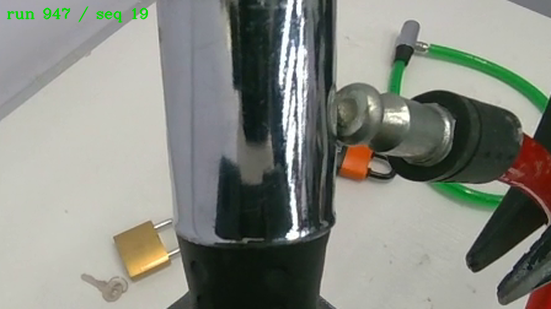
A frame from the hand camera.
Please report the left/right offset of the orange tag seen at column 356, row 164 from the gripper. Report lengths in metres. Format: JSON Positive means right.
{"right_m": 0.096}
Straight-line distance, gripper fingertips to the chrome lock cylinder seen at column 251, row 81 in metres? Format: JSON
{"estimate_m": 0.094}
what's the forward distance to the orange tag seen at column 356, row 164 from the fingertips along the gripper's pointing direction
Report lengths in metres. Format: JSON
{"estimate_m": 0.266}
